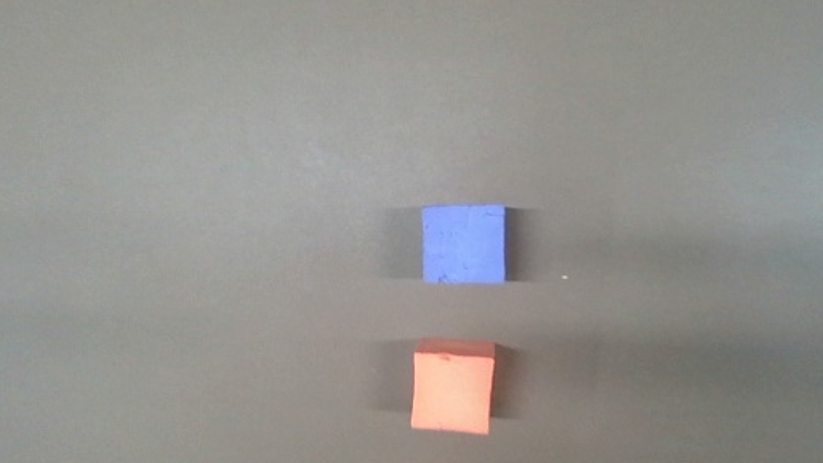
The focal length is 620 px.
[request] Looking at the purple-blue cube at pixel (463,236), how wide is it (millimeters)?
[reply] About 61 millimeters, judging by the image.
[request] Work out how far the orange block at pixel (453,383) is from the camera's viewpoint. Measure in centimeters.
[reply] Close to 48.0 centimeters.
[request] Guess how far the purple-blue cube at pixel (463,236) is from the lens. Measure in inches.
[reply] 18.2 inches, roughly.
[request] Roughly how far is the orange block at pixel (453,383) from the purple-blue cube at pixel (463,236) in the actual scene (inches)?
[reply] Estimated: 4.5 inches.
